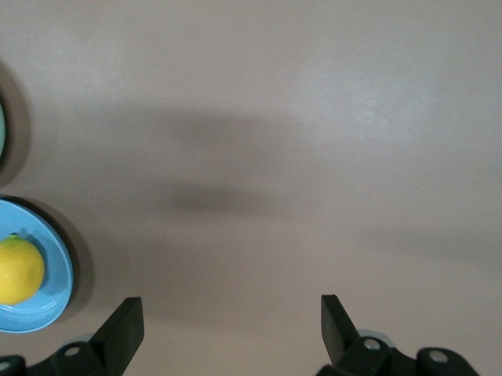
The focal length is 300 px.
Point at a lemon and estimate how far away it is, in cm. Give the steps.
Location: (18, 270)
Endpoints: (22, 238), (22, 301)
Apparent span = 301 − 238 = 63 px
Physical span ≈ 8.0 cm
Distance from the camera = focal length × physical span ÷ apparent span = 300 × 8.0 ÷ 63 = 38.1 cm
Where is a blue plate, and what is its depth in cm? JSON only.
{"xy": [54, 267], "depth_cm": 40.7}
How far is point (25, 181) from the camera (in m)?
0.40
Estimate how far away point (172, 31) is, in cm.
33.6
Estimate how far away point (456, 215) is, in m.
0.35
